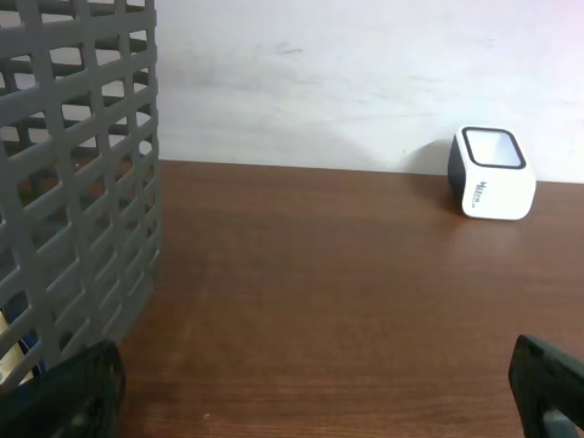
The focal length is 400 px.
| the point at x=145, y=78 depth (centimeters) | 27.1 |
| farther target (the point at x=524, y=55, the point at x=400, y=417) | point at x=524, y=55 |
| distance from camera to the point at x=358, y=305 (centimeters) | 35.7 |
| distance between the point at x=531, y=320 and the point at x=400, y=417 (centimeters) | 17.0 |
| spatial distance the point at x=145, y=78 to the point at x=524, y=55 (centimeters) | 51.0 |
